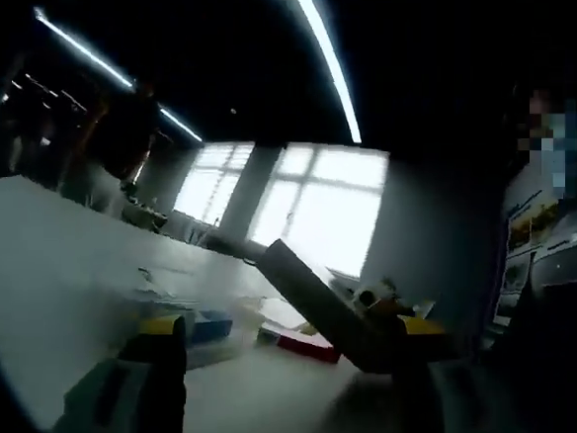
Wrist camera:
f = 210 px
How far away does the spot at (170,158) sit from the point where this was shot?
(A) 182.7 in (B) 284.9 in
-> A
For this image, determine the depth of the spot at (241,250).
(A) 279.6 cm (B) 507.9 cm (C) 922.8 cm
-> A
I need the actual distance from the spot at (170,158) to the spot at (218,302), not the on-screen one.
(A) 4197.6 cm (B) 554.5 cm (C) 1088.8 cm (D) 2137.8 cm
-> B
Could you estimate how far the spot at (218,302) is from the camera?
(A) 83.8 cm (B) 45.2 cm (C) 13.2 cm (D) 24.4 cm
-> D
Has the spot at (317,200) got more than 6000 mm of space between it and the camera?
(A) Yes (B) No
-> B
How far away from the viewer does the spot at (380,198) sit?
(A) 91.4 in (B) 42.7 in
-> A
